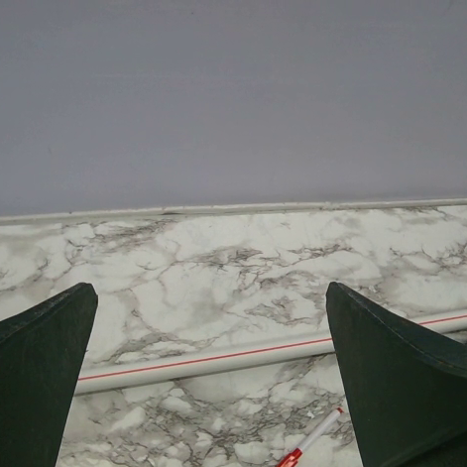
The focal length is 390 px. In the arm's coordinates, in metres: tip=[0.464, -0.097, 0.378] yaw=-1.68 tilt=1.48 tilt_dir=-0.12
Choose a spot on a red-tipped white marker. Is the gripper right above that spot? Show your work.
Red-tipped white marker: pixel (307, 441)
Going straight down, the gripper lands at: (194, 437)
Error right in the image ≈ 0.130 m
Error up in the image ≈ -0.004 m
Image right, in the arm's axes = (cos(yaw), sin(yaw)) = (cos(-1.68), sin(-1.68)) = (-0.109, -0.994)
Image up, in the arm's axes = (-sin(yaw), cos(yaw)) = (0.994, -0.109)
Move = error right × image right + error up × image up = 0.130 × (-0.109, -0.994) + (-0.004) × (0.994, -0.109) = (-0.018, -0.129) m
Goal = tip + move = (0.464, -0.097) + (-0.018, -0.129) = (0.446, -0.226) m
Distance to move = √((-0.018)² + (-0.129)²) = 0.130 m
Lined up (within 0.02 m)? 0.130 ≥ 0.02, so no
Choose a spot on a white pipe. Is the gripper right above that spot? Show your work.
White pipe: pixel (96, 379)
Going straight down, the gripper lands at: (194, 437)
Error right in the image ≈ -0.119 m
Error up in the image ≈ 0.059 m
Image right, in the arm's axes = (cos(yaw), sin(yaw)) = (cos(-1.68), sin(-1.68)) = (-0.109, -0.994)
Image up, in the arm's axes = (-sin(yaw), cos(yaw)) = (0.994, -0.109)
Move = error right × image right + error up × image up = -0.119 × (-0.109, -0.994) + 0.059 × (0.994, -0.109) = (0.072, 0.112) m
Goal = tip + move = (0.464, -0.097) + (0.072, 0.112) = (0.536, 0.015) m
Distance to move = √(0.072² + 0.112²) = 0.133 m
Lined up (within 0.02 m)? 0.133 ≥ 0.02, so no
